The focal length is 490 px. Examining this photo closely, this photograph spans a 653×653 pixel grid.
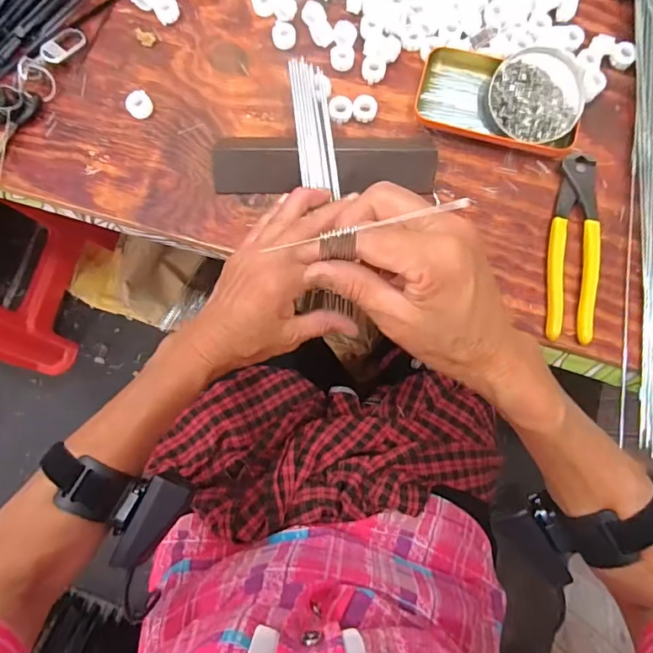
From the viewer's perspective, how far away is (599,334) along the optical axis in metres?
0.421

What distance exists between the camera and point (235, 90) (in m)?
0.461

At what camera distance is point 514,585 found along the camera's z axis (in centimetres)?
109.3

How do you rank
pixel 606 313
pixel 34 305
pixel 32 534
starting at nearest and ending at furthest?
pixel 32 534
pixel 606 313
pixel 34 305

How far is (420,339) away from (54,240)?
3.217 feet

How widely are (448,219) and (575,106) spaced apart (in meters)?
0.257

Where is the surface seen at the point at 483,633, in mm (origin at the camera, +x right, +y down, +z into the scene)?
(154, 300, 473)

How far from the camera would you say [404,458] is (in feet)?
1.809

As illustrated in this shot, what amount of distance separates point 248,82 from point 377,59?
12.3cm

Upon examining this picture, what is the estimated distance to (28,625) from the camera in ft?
1.020

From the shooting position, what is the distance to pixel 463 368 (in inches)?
11.05

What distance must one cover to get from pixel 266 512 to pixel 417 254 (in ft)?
1.145

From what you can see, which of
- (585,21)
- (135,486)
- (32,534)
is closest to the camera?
(32,534)

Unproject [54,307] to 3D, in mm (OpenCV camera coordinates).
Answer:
(-581, -39, 1049)

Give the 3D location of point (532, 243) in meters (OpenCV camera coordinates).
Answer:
(0.185, -0.074, 0.435)

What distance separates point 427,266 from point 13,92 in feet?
1.415

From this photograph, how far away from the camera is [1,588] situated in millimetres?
304

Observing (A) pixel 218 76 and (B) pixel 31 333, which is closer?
(A) pixel 218 76

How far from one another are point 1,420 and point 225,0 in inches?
42.07

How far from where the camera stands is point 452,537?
0.532 m

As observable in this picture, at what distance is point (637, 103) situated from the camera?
0.447 metres

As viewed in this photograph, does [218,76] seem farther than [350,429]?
No
